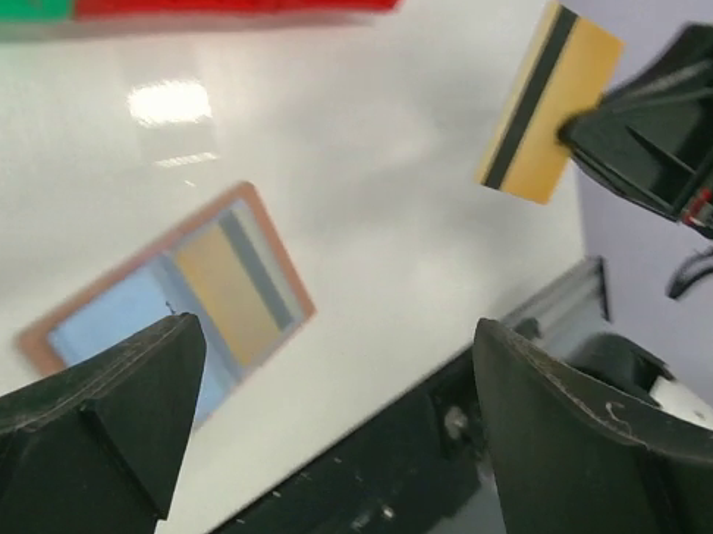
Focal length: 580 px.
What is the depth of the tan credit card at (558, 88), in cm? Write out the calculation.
True size ≈ 8.3 cm
Opposite edges: (513, 194), (588, 20)
Apparent size = √((588 − 513)² + (194 − 20)²) = 189 px
Distance = focal length × true size / apparent size = 580 × 8.3 / 189 = 25.5 cm
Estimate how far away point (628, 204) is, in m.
0.728
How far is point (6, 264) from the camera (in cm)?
26.5
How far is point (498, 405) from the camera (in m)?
0.121
